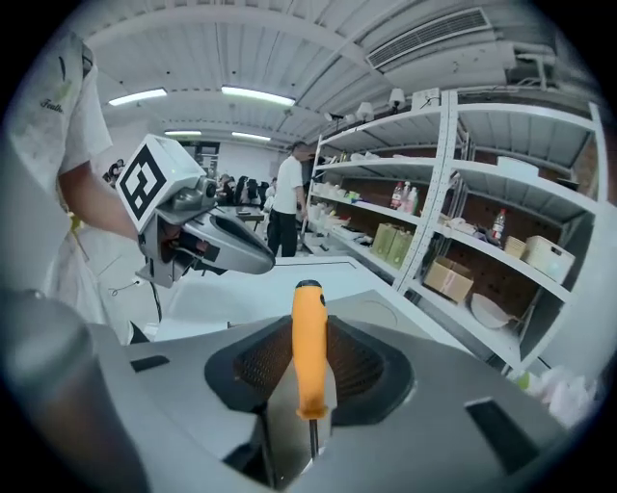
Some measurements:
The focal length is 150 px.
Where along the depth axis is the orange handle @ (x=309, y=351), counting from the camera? That's 3.7 inches.
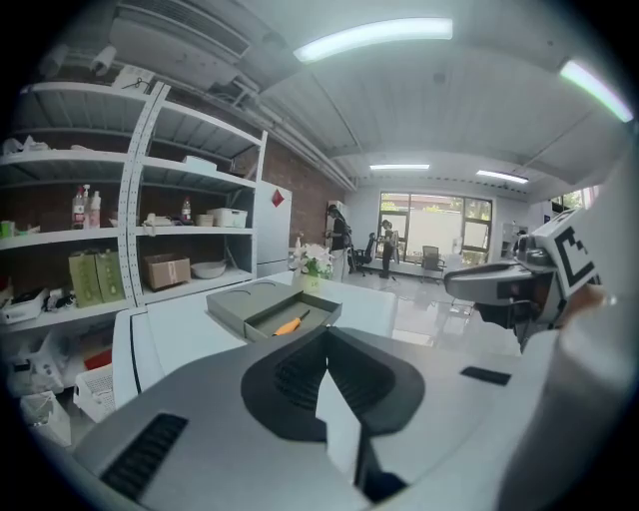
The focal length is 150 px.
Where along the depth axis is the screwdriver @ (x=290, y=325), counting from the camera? That's 12.7 inches.
